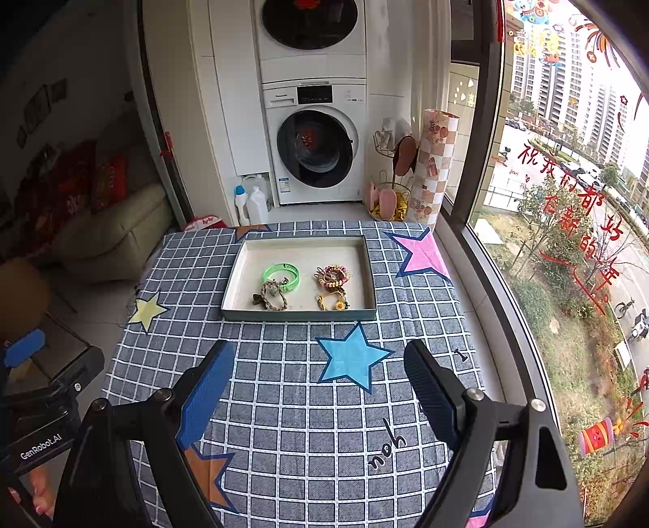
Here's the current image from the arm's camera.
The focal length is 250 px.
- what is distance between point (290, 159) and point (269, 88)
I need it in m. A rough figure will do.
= 0.47
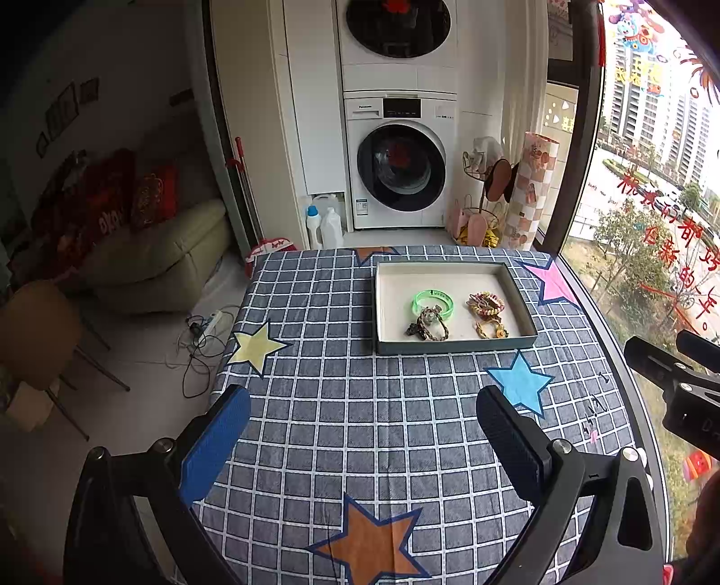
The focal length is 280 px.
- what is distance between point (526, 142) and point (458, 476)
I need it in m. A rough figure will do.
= 1.23
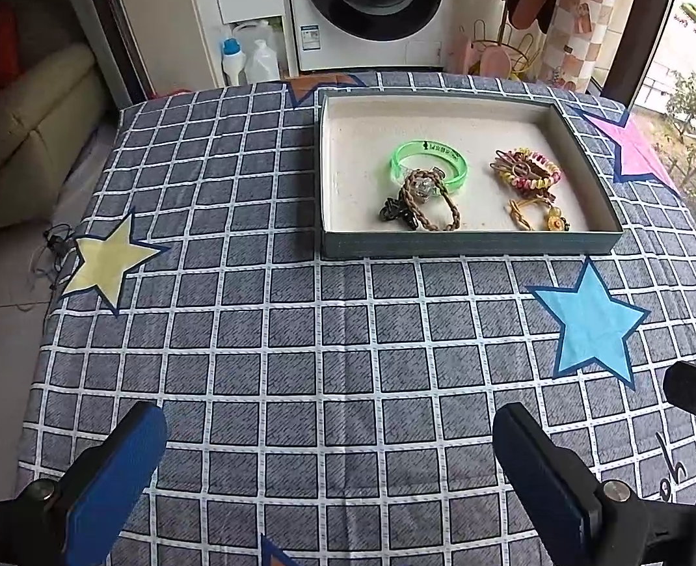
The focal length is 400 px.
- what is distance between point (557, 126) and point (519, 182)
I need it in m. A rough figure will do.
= 0.14
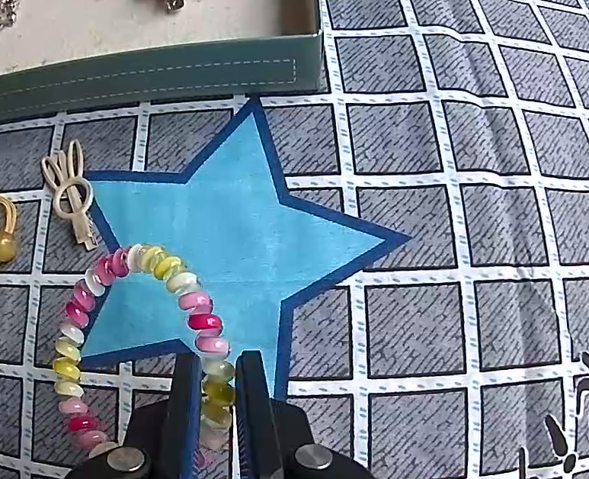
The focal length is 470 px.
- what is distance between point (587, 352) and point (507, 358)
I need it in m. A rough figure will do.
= 0.04
